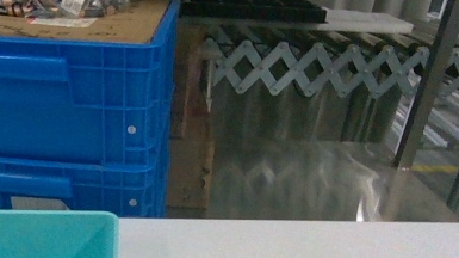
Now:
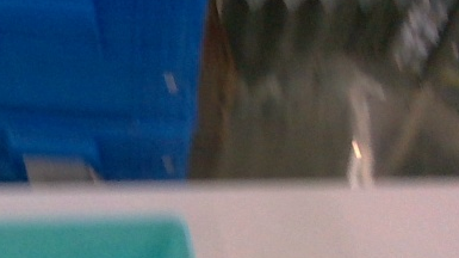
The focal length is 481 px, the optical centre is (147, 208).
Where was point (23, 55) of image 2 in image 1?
[11, 107]
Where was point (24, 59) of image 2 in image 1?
[12, 110]
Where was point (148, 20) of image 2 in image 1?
[111, 80]
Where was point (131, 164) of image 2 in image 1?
[101, 203]
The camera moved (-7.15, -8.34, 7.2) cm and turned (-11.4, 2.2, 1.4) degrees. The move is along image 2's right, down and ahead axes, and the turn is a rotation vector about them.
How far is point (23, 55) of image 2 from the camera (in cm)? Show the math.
Same point in image 1: (11, 107)
Lens distortion: small
Corrected for the turn = (11, 107) rotated by (11.4, -2.2, -1.4) degrees = (-23, 3)
Parallax in y = 3 - 55 = -52 px
Pixels from centre = 3 - 208 = -205 px
Depth = (focal length * move down - pixels from centre * move ahead) / parallax = (481 * (-8.34) - (-205) * 7.2) / (-52) = (-4011.54 - (-1476)) / (-52) = -2535.54 / (-52) = 48.8 cm
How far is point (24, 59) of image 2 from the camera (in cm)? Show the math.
Same point in image 1: (12, 110)
Lens distortion: small
Corrected for the turn = (12, 110) rotated by (11.4, -2.2, -1.4) degrees = (-21, 7)
Parallax in y = 7 - 59 = -52 px
Pixels from centre = 7 - 208 = -201 px
Depth = (focal length * move down - pixels from centre * move ahead) / parallax = (481 * (-8.34) - (-201) * 7.2) / (-52) = (-4011.54 - (-1447.2)) / (-52) = -2564.34 / (-52) = 49.3 cm
